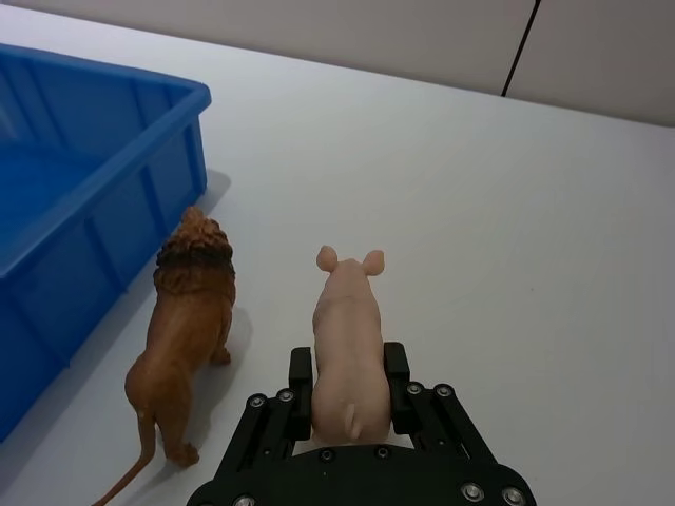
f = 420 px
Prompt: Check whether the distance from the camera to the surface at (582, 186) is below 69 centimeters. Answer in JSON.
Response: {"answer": true}

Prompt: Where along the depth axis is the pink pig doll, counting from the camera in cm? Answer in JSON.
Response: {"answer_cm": 16}

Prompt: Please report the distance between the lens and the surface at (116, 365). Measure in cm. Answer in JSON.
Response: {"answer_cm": 20}

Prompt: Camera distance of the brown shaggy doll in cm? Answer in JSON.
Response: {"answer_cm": 16}

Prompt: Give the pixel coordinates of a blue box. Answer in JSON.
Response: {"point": [158, 96]}

